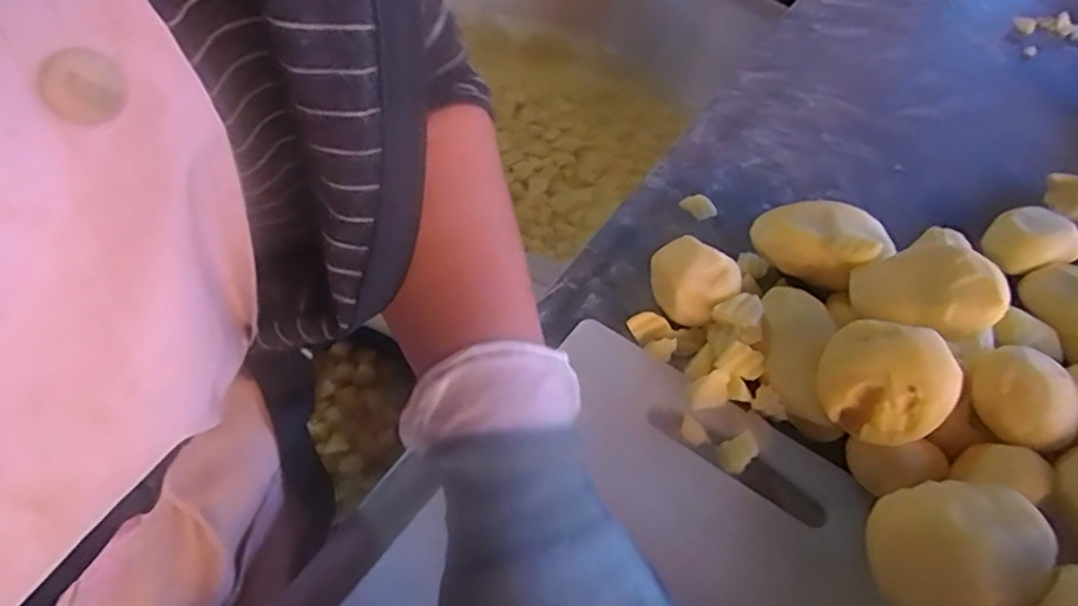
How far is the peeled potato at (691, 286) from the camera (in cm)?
47.6
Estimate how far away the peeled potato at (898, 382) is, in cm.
39.7
